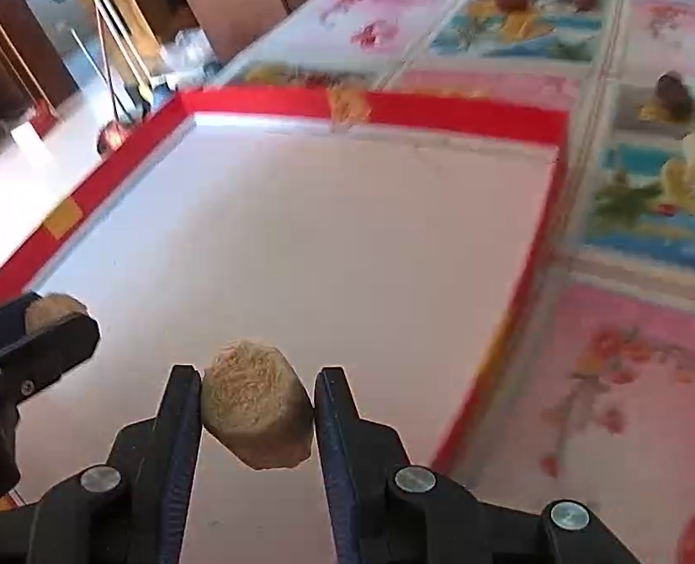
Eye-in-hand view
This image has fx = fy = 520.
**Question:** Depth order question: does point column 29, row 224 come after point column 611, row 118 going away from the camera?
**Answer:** Yes.

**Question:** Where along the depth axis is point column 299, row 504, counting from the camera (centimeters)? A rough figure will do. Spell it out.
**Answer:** Sixteen centimetres.

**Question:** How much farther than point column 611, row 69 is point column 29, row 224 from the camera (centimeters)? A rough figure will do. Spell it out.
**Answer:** One hundred seventy-six centimetres.

